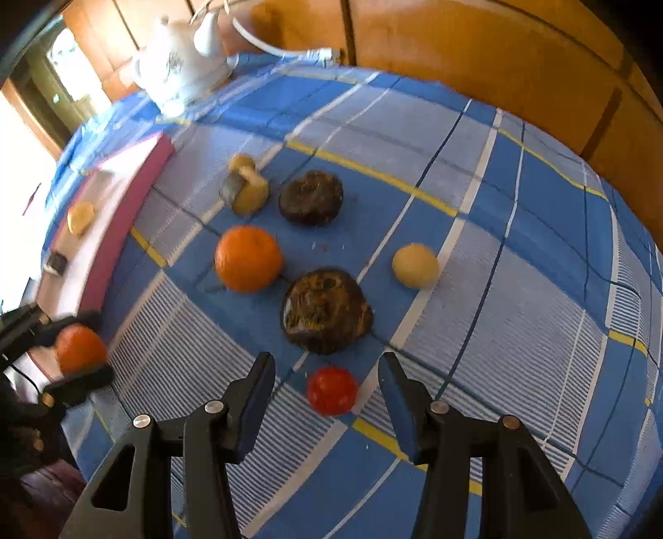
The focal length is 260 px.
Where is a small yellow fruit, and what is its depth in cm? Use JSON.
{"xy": [415, 266], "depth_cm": 13.7}
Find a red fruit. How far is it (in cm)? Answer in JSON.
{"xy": [332, 388], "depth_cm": 11.6}
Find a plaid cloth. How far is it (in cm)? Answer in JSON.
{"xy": [539, 322], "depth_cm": 12.7}
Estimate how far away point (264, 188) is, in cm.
17.1
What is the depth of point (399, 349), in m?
0.138
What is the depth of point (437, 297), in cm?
14.5
